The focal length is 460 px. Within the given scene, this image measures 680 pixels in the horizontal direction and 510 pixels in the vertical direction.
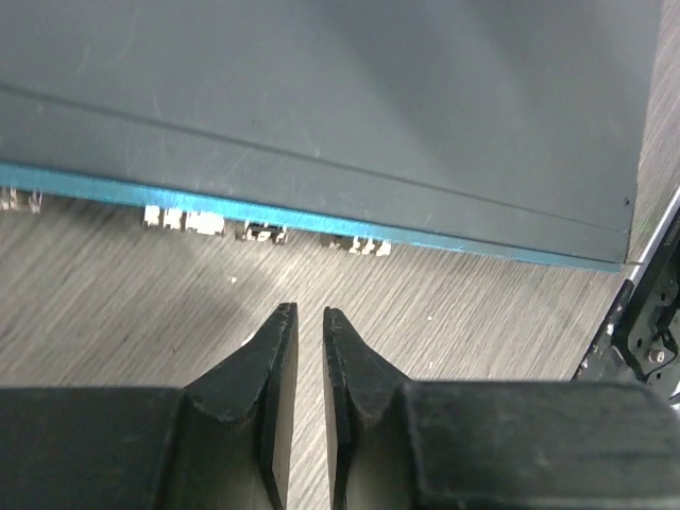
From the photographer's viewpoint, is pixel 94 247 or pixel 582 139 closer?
pixel 94 247

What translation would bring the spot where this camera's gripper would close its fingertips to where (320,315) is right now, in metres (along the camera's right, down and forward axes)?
(0.002, 0.006, 0.043)

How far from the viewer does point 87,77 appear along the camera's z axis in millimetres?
103

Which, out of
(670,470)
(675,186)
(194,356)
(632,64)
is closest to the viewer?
(670,470)

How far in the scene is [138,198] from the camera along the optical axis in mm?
111

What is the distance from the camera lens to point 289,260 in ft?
0.598

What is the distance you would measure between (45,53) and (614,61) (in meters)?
0.227

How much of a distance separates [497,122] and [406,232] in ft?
0.194

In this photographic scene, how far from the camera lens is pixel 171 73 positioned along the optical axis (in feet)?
0.369

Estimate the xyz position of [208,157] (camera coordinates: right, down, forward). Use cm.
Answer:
(-3.5, -2.6, 11.9)

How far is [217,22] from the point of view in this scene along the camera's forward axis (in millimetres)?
118

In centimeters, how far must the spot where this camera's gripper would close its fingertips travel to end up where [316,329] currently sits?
4.4

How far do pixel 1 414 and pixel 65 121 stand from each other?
90 millimetres

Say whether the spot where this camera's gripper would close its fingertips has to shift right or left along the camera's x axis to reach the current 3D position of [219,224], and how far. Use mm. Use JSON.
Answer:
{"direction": "left", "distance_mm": 29}

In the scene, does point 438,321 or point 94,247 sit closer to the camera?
point 94,247

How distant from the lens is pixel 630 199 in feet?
0.756

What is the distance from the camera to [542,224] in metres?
0.196

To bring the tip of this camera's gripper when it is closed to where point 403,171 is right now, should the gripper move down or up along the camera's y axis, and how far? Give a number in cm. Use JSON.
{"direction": "up", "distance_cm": 4.7}

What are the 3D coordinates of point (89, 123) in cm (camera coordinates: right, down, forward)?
(-5.8, -3.1, 10.4)

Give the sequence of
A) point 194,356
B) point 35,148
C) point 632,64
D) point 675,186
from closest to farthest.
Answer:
1. point 35,148
2. point 194,356
3. point 632,64
4. point 675,186

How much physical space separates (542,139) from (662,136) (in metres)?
0.203

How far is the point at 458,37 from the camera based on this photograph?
162 mm

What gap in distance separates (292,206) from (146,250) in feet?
0.186

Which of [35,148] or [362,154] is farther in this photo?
[362,154]

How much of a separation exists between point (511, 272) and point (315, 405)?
0.132 metres

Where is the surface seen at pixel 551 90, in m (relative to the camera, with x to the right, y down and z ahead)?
(0.086, -0.067, 0.192)

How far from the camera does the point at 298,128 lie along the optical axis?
0.434 feet
